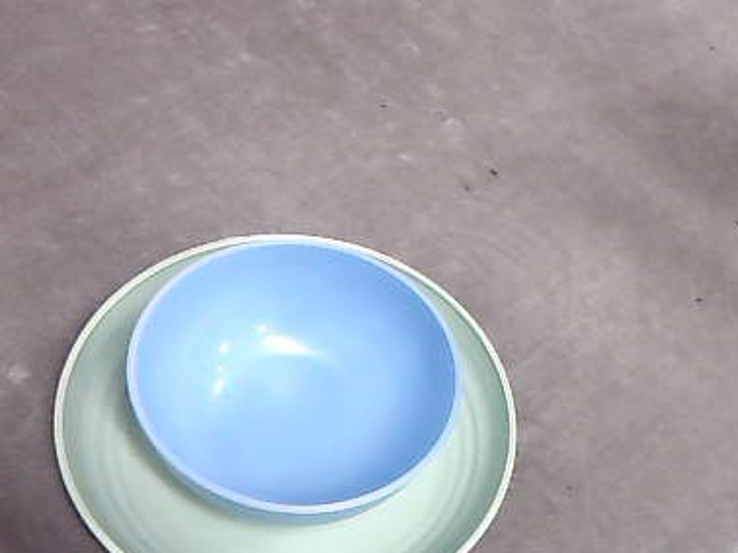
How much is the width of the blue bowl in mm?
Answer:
141 mm
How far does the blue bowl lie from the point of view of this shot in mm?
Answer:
425 mm
